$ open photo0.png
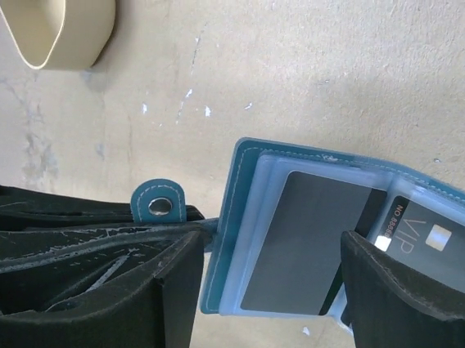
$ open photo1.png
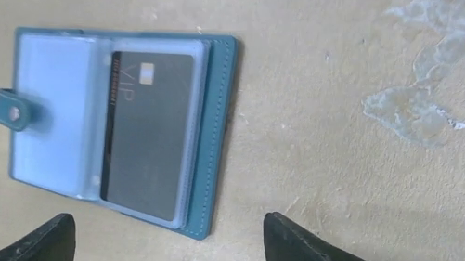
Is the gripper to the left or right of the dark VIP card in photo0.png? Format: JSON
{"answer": "left"}
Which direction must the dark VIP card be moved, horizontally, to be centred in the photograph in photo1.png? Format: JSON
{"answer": "right"}
